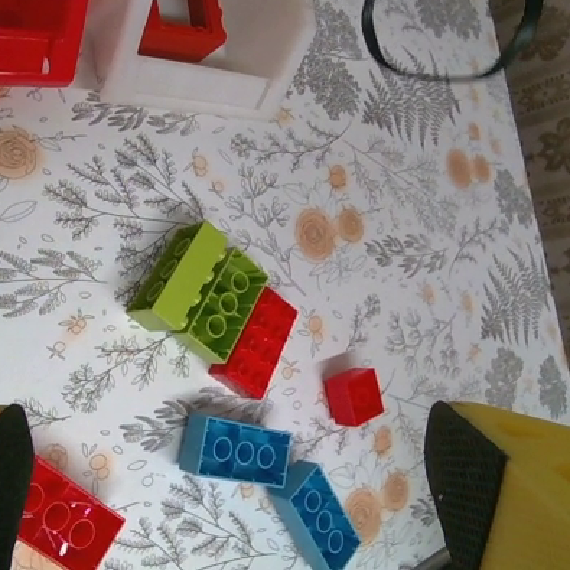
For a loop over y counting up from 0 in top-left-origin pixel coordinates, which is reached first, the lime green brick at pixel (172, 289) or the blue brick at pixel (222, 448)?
the lime green brick

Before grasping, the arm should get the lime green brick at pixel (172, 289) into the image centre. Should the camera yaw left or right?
left

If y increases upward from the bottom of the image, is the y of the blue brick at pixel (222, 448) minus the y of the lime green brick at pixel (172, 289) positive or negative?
negative

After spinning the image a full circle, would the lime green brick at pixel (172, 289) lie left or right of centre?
left

